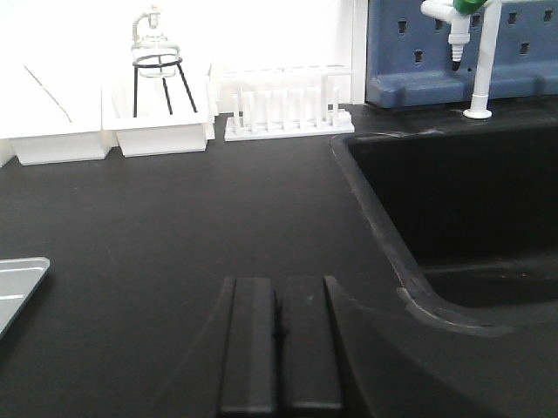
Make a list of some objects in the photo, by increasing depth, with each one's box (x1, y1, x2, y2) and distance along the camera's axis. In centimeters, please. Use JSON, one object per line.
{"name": "silver metal tray", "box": [0, 258, 50, 339], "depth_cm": 41.1}
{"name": "white lab faucet", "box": [421, 0, 502, 119], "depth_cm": 57.6}
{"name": "white plastic tray", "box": [102, 66, 216, 157], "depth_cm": 66.5}
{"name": "white plastic tray", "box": [0, 63, 116, 165], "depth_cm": 75.9}
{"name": "black sink", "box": [334, 127, 558, 323], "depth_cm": 77.6}
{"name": "blue pegboard", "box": [366, 0, 558, 108], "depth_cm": 83.8}

